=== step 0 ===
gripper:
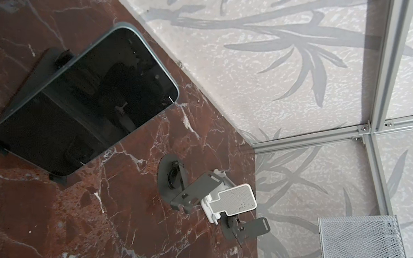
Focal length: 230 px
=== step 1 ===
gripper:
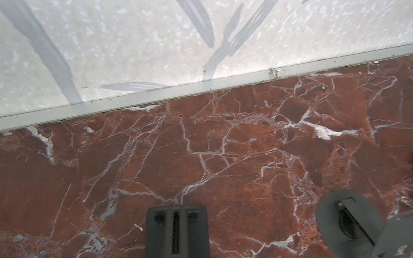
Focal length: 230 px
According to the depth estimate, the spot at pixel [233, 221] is 26.8 cm from the camera.
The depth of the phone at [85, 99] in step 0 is 18.6 cm.
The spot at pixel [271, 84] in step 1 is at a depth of 37.7 cm.
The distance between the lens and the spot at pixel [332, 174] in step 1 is 30.9 cm.
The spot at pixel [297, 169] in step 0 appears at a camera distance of 81.1 cm.
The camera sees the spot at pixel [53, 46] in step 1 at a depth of 28.4 cm.
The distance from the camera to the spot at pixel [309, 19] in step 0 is 45.0 cm.
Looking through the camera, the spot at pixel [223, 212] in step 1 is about 27.3 cm away.
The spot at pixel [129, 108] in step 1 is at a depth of 33.6 cm.
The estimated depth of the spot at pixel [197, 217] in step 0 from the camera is 45.7 cm.
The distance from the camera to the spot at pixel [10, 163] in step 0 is 21.1 cm.
